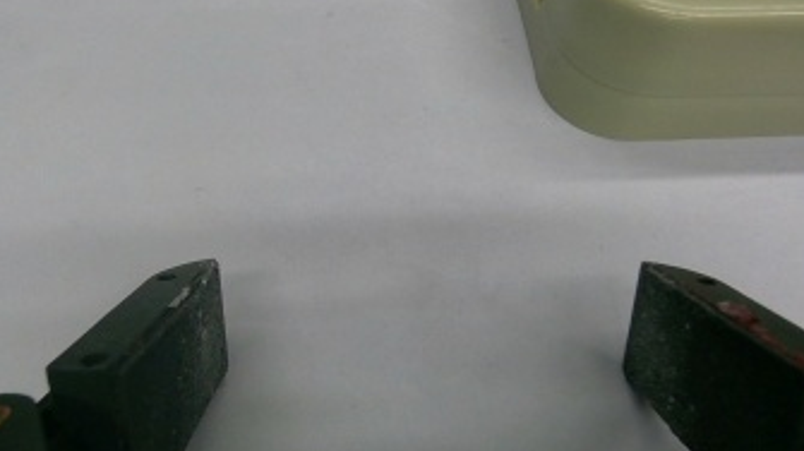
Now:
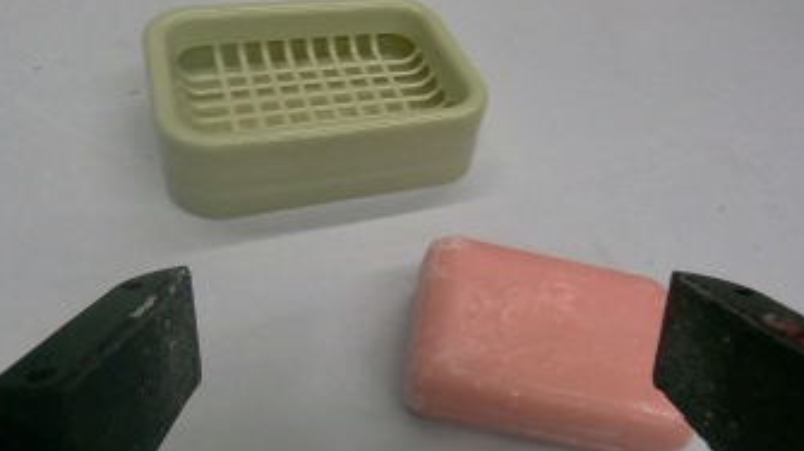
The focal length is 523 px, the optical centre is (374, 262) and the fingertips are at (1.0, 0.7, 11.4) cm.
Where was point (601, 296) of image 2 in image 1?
out of view
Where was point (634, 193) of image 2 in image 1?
out of view
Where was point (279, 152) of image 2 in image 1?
[793, 37]
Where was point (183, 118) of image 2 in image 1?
out of view
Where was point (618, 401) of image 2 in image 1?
out of view
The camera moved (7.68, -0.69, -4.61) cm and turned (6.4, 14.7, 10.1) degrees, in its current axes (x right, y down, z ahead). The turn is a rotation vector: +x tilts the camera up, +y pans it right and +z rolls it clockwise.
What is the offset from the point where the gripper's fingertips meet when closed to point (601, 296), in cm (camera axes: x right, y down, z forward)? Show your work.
In image 1: out of view, so can't triangulate
Depth by eye ≈ 15.3 cm
Right of the camera = (x - centre x) · depth / focal length = (601 - 374) · 15.3 / 523 = 6.6 cm
Down from the camera = (y - centre y) · depth / focal length = (296 - 262) · 15.3 / 523 = 1.0 cm
From the fingertips = (right, down, depth) - fingertips = (6.6, 1.0, 15.3) - (1.0, 0.7, 11.4) = (5.6, 0.3, 3.9) cm
Between the fingers? no
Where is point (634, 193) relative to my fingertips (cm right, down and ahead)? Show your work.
In image 1: out of view, so can't triangulate
Depth by eye ≈ 22.5 cm
Right of the camera = (x - centre x) · depth / focal length = (634 - 374) · 22.5 / 523 = 11.2 cm
Down from the camera = (y - centre y) · depth / focal length = (193 - 262) · 22.5 / 523 = -3.0 cm
From the fingertips = (right, down, depth) - fingertips = (11.2, -3.0, 22.5) - (1.0, 0.7, 11.4) = (10.2, -3.7, 11.1) cm
Between the fingers? no
